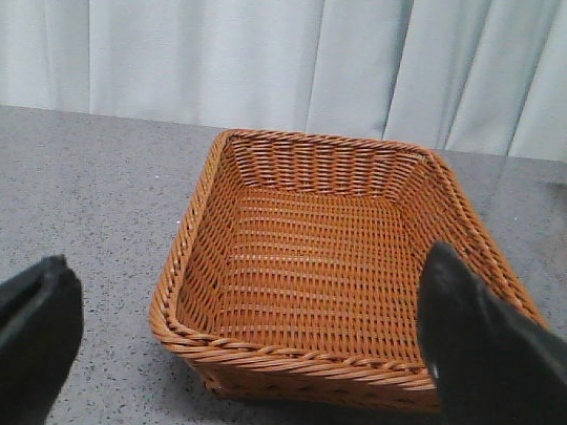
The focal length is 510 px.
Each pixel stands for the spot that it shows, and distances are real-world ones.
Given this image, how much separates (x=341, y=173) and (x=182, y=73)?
0.293m

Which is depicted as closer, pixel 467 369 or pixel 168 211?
pixel 467 369

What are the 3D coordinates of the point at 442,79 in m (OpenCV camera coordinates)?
(0.219, -0.184, 0.713)

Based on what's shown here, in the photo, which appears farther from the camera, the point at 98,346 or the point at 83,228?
the point at 83,228

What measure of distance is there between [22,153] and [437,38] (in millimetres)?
546

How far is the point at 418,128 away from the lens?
752mm

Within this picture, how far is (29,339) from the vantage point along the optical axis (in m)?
0.082

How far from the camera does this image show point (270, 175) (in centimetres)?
57.7

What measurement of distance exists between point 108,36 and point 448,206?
49.6 centimetres

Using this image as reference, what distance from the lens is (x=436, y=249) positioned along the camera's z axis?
10.8cm

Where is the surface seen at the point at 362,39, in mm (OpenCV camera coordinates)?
(106, -233, 687)

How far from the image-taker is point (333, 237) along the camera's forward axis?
0.503m

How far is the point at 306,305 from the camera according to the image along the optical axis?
1.345 feet

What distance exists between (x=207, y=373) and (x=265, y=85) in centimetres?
50.0

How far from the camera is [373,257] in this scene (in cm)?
48.0

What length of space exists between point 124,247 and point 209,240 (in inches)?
4.02

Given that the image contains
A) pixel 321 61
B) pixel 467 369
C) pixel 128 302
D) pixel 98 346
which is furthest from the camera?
pixel 321 61

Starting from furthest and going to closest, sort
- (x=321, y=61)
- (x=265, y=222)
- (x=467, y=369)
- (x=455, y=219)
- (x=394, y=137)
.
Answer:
1. (x=394, y=137)
2. (x=321, y=61)
3. (x=265, y=222)
4. (x=455, y=219)
5. (x=467, y=369)

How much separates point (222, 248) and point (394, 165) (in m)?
0.237

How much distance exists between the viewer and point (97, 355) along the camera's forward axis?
0.355 meters

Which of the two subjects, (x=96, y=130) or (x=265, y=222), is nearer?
(x=265, y=222)

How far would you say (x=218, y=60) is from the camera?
707mm

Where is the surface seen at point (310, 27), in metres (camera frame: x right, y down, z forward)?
(0.036, -0.246, 0.677)
